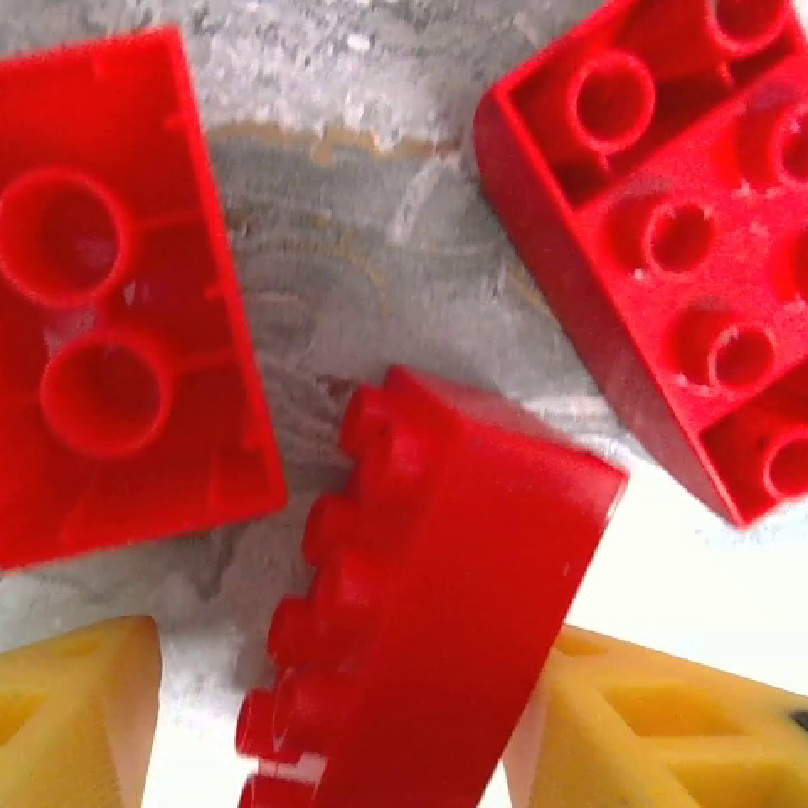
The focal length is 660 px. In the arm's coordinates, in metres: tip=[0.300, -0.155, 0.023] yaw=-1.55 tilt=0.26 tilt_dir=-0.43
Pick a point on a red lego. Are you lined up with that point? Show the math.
Red lego: at (37, 189)
Where the gripper would land: (322, 653)
Error right in the image ≈ -0.030 m
Error up in the image ≈ 0.062 m
Image right, in the arm's axes = (cos(yaw), sin(yaw)) = (cos(-1.55), sin(-1.55)) = (0.021, -1.000)
Image up, in the arm's axes = (-sin(yaw), cos(yaw)) = (1.000, 0.021)
Move = error right * image right + error up * image up = -0.030 * (0.021, -1.000) + 0.062 * (1.000, 0.021) = (0.061, 0.031) m
New position = tip + move = (0.300, -0.155) + (0.061, 0.031) = (0.361, -0.124) m
Length of the move = sqrt(0.061^2 + 0.031^2) = 0.068 m
Lined up (within 0.02 m)? 0.068 >= 0.02, so no
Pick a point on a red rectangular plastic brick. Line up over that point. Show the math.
Red rectangular plastic brick: at (457, 546)
Where the gripper would land: (322, 653)
Error right in the image ≈ 0.011 m
Error up in the image ≈ 0.026 m
Image right, in the arm's axes = (cos(yaw), sin(yaw)) = (cos(-1.55), sin(-1.55)) = (0.021, -1.000)
Image up, in the arm's axes = (-sin(yaw), cos(yaw)) = (1.000, 0.021)
Move = error right * image right + error up * image up = 0.011 * (0.021, -1.000) + 0.026 * (1.000, 0.021) = (0.026, -0.010) m
New position = tip + move = (0.300, -0.155) + (0.026, -0.010) = (0.326, -0.165) m
Length of the move = sqrt(0.026^2 + (-0.010)^2) = 0.028 m
Lined up already (within 0.02 m)? 0.028 >= 0.02, so no
